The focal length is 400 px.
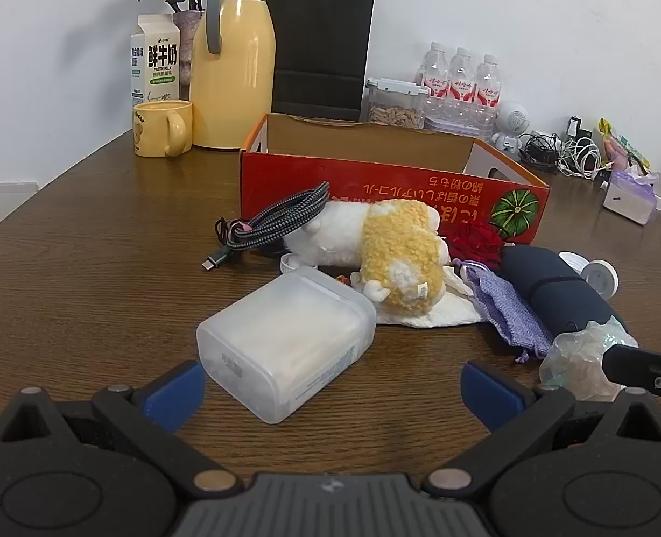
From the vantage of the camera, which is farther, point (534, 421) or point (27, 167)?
point (27, 167)

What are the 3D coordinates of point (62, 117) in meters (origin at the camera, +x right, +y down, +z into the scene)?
(-0.656, -0.367, 0.771)

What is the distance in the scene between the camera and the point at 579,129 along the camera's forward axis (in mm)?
826

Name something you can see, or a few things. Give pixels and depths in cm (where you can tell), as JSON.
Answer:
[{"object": "black paper bag", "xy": [321, 45], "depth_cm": 66.2}, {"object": "frosted plastic container", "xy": [286, 341], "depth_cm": 19.5}, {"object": "open red cardboard box", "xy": [391, 185], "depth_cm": 37.5}, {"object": "brown table", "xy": [68, 282], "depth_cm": 27.4}, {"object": "braided cable", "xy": [278, 225]}, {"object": "yellow thermos", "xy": [234, 61], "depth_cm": 54.2}]

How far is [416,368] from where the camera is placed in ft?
0.793

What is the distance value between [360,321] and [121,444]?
0.524ft

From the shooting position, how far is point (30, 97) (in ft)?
2.394

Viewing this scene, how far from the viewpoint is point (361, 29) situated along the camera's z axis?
2.111ft

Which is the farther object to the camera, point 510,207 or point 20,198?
point 20,198

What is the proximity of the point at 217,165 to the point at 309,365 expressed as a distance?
0.429m

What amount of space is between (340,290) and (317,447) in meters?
0.090

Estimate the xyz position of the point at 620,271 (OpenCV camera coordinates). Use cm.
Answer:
(35.1, 0.5, 39.5)

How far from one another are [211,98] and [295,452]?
0.549 metres

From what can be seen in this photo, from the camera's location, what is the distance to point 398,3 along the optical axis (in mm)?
711

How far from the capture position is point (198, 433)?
0.183 meters

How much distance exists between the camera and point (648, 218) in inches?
22.43

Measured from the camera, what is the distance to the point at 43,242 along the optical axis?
0.319 m

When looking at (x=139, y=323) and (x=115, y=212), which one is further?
(x=115, y=212)
